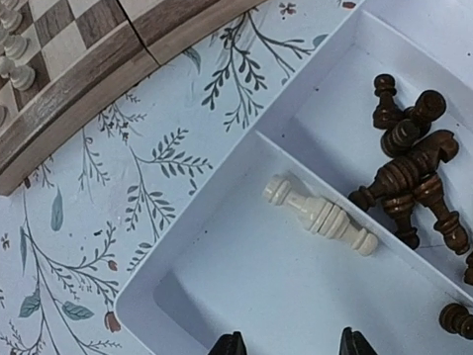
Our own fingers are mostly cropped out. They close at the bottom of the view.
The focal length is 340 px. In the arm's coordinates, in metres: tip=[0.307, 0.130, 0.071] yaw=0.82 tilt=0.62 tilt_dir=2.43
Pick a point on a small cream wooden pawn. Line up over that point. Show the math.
Small cream wooden pawn: at (322, 217)
Spot straight below the gripper: (292, 305)
Error right in the image ~ 0.014 m
Error up in the image ~ 0.043 m
Image right, in the arm's axes = (cos(yaw), sin(yaw)) = (cos(0.82), sin(0.82)) = (0.682, 0.731)
Image up, in the arm's axes = (-sin(yaw), cos(yaw)) = (-0.731, 0.682)
Move = error right * image right + error up * image up = 0.014 * (0.682, 0.731) + 0.043 * (-0.731, 0.682) = (-0.022, 0.040) m
Goal = tip + move = (0.307, 0.130) + (-0.022, 0.040) = (0.285, 0.170) m
Length of the move = sqrt((-0.022)**2 + 0.040**2) = 0.046 m
Lined up already (within 0.02 m)? 0.046 >= 0.02, so no
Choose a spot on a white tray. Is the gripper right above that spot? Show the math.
White tray: at (236, 265)
Spot straight below the gripper: (292, 305)
Error right in the image ~ -0.027 m
Error up in the image ~ 0.020 m
Image right, in the arm's axes = (cos(yaw), sin(yaw)) = (cos(0.82), sin(0.82)) = (0.682, 0.731)
Image up, in the arm's axes = (-sin(yaw), cos(yaw)) = (-0.731, 0.682)
Move = error right * image right + error up * image up = -0.027 * (0.682, 0.731) + 0.020 * (-0.731, 0.682) = (-0.033, -0.006) m
Goal = tip + move = (0.307, 0.130) + (-0.033, -0.006) = (0.274, 0.124) m
Length of the move = sqrt((-0.033)**2 + (-0.006)**2) = 0.034 m
Lined up (within 0.02 m)? 0.034 >= 0.02, so no
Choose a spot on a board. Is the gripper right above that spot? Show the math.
Board: at (111, 8)
Spot straight below the gripper: (292, 305)
Error right in the image ~ -0.103 m
Error up in the image ~ 0.163 m
Image right, in the arm's axes = (cos(yaw), sin(yaw)) = (cos(0.82), sin(0.82)) = (0.682, 0.731)
Image up, in the arm's axes = (-sin(yaw), cos(yaw)) = (-0.731, 0.682)
Move = error right * image right + error up * image up = -0.103 * (0.682, 0.731) + 0.163 * (-0.731, 0.682) = (-0.189, 0.036) m
Goal = tip + move = (0.307, 0.130) + (-0.189, 0.036) = (0.118, 0.166) m
Length of the move = sqrt((-0.189)**2 + 0.036**2) = 0.192 m
Lined up (within 0.02 m)? 0.192 >= 0.02, so no
